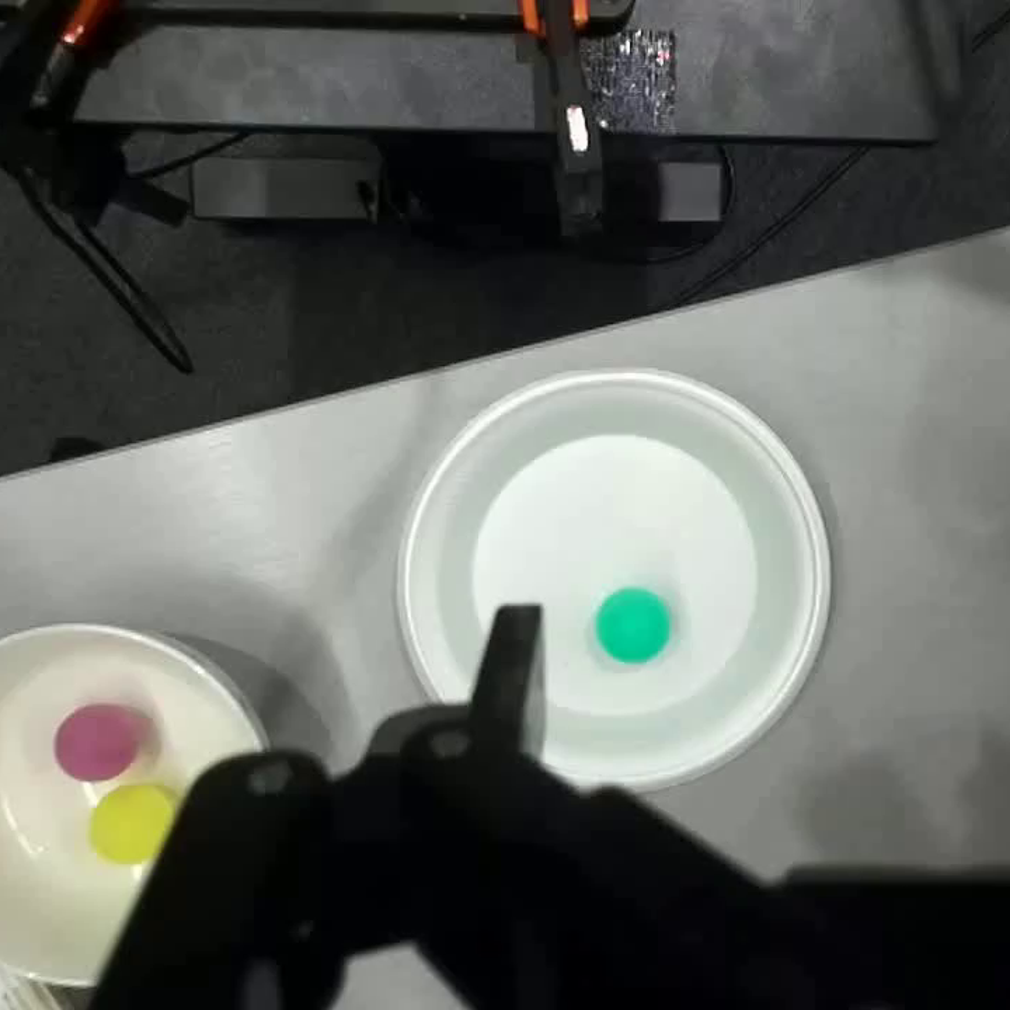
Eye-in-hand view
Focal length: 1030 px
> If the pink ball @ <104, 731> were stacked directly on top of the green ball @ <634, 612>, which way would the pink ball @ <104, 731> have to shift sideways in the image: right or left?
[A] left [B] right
B
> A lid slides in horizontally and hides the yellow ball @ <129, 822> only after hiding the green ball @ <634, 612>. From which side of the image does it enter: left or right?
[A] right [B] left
A
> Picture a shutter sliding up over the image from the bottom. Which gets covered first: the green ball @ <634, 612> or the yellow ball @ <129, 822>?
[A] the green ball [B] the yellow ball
B
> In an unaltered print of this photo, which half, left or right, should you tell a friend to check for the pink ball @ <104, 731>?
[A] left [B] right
A
